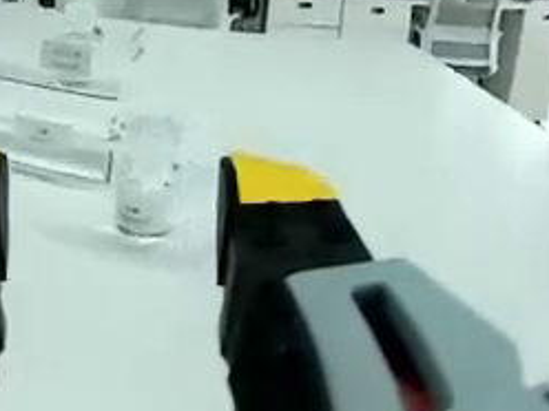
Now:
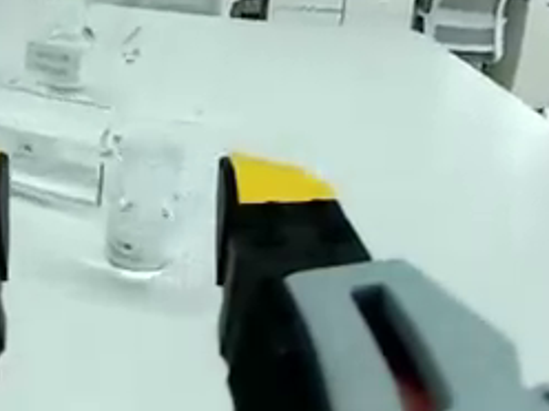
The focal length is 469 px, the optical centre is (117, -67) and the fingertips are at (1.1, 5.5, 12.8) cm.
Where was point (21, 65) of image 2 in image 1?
[36, 62]
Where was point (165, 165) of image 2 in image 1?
[167, 135]
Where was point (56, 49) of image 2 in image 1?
[69, 47]
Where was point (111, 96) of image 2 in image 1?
[119, 87]
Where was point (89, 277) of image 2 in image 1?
[99, 241]
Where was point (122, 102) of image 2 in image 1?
[129, 94]
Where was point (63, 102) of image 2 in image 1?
[75, 95]
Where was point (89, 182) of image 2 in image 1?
[99, 164]
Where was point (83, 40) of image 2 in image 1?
[93, 39]
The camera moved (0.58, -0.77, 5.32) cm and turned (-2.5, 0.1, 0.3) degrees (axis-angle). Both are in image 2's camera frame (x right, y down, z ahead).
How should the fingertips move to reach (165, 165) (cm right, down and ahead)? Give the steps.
In image 1: (167, 135)
Lens distortion: too large to triangulate
Estimated depth ≈ 23.5 cm
Right of the camera ≈ 2.7 cm
Down from the camera ≈ 12.9 cm
From the fingertips = (right, down, depth) − fingertips = (2.7, 12.9, 23.5) − (1.1, 5.5, 12.8) = (1.6, 7.4, 10.7) cm
Between the fingers? no
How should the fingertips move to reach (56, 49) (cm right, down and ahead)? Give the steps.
In image 1: (69, 47)
Lens distortion: small
With the camera's turn undone = (69, 47) rotated by (2.5, -0.1, -0.3) degrees = (69, 26)
Disparity in y = 26 − 49 = -23 px
Pixels from centre = 26 − (-67) = 93 px
Depth = (focal length × move down − pixels from centre × move ahead) ÷ disparity = (469 × (-0.77) − 93 × 5.32) ÷ (-23) = (-361.13 − 494.76) ÷ (-23) = -855.89 ÷ (-23) = 37.2 cm
Right of the camera ≈ -5.0 cm
Down from the camera ≈ 9.6 cm
From the fingertips = (right, down, depth) − fingertips = (-5.0, 9.6, 37.2) − (1.1, 5.5, 12.8) = (-6.1, 4.1, 24.4) cm
Between the fingers? no
